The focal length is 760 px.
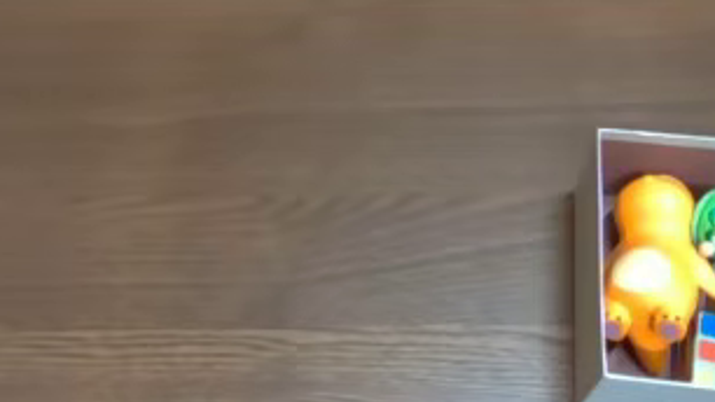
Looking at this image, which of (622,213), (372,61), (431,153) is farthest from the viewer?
(372,61)

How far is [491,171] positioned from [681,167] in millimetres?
154

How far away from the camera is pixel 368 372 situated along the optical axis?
22.56 inches

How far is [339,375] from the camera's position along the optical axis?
57.3cm

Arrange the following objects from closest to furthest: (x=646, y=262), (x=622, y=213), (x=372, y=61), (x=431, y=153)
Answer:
1. (x=646, y=262)
2. (x=622, y=213)
3. (x=431, y=153)
4. (x=372, y=61)

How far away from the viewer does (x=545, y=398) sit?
55.6 centimetres

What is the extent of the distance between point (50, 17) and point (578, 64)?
0.52m

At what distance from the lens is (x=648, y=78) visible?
0.70 metres

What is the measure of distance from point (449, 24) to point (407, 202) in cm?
20.4

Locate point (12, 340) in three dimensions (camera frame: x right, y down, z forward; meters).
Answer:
(-0.271, 0.110, 0.600)

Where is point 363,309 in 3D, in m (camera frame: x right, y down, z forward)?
(0.005, 0.086, 0.599)

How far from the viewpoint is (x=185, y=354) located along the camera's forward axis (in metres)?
0.59

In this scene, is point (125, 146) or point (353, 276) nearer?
point (353, 276)

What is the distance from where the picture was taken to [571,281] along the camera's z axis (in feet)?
1.97

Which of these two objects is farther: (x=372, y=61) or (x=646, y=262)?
(x=372, y=61)

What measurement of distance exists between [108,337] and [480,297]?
0.29 m

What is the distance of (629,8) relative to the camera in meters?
0.74

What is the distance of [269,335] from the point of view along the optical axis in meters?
0.59

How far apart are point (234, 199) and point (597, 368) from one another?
1.075 ft

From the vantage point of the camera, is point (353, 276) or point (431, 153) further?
point (431, 153)

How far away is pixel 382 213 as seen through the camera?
0.64 metres

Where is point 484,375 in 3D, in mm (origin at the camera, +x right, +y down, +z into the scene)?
(96, 131, 567)

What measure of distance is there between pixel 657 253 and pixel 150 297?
391 mm
